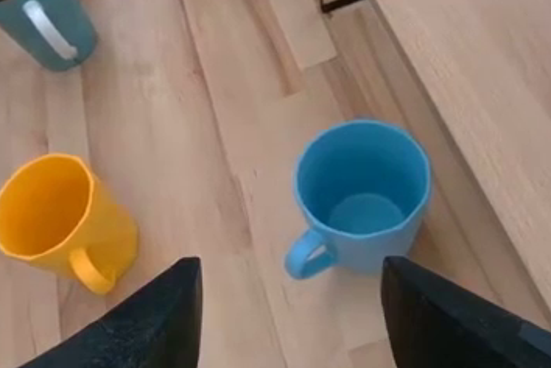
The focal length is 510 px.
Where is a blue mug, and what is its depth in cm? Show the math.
Location: (363, 170)
Opposite edges: (353, 269), (369, 120)
Apparent span = √((369 − 353)² + (269 − 120)²) = 150 px
True span ≈ 10.6 cm
Depth = focal length × true span ÷ apparent span = 510 × 10.6 ÷ 150 = 36.0 cm
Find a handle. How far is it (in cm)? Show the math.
Location: (33, 11)
Opposite edges: (26, 1), (71, 59)
Apparent span = √((71 − 26)² + (59 − 1)²) = 73 px
True span ≈ 7.6 cm
Depth = focal length × true span ÷ apparent span = 510 × 7.6 ÷ 73 = 53.1 cm
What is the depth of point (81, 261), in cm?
37.4
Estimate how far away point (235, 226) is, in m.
0.447
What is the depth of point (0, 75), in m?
0.622
